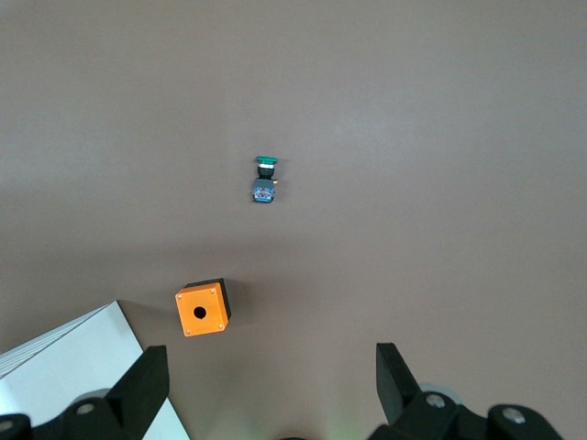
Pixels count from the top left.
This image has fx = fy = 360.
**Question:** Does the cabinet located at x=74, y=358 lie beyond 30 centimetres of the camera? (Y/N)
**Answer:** Y.

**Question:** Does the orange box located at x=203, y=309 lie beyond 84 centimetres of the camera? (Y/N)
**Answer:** N.

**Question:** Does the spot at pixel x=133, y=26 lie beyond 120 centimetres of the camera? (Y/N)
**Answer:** N.

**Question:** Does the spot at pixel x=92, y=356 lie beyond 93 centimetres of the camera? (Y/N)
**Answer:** N.

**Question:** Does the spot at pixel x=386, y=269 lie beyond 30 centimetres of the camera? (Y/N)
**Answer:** Y.

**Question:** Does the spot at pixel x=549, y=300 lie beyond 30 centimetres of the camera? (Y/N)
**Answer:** Y.

